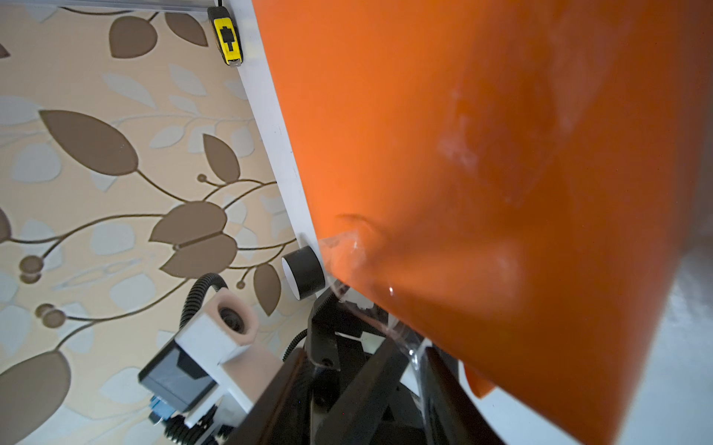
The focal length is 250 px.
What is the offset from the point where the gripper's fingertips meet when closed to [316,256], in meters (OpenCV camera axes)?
(-0.083, 0.015, 0.361)

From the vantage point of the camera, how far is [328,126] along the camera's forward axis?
9.0 cm

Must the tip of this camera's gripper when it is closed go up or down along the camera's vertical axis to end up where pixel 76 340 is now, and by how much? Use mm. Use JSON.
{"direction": "down", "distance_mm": 147}

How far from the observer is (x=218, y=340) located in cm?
11.9

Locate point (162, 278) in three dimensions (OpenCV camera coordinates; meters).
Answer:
(-0.400, 0.113, 0.498)

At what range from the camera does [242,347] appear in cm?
12.6

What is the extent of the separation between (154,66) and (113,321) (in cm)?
48.2

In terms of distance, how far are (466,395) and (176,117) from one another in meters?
0.683

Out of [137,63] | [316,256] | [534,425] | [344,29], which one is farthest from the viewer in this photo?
[137,63]

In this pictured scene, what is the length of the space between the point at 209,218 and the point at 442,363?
59.2 cm

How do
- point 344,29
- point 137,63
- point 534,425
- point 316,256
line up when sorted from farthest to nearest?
point 137,63 > point 316,256 > point 534,425 > point 344,29

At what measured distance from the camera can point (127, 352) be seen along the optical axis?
0.459 metres

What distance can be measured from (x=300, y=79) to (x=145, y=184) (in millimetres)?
581

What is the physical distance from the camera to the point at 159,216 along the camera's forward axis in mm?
506

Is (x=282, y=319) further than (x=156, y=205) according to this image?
Yes

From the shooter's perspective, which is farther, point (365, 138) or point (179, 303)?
point (179, 303)

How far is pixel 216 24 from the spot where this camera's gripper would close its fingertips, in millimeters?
545

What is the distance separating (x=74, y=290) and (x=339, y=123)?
24.51 inches

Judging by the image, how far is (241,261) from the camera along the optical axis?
1.866 ft

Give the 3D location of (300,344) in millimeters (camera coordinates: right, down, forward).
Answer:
(-116, 222, 469)

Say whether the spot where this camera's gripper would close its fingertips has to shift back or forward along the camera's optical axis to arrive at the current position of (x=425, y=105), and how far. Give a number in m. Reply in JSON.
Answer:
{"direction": "back", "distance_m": 0.041}

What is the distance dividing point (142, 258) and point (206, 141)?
25.8 centimetres

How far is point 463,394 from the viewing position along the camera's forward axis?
0.229ft

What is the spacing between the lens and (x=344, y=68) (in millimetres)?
71

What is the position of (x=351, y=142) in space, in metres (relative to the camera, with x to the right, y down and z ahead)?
(-0.003, -0.023, 0.082)

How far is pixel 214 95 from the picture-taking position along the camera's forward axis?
1.891 feet

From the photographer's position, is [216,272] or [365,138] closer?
[365,138]
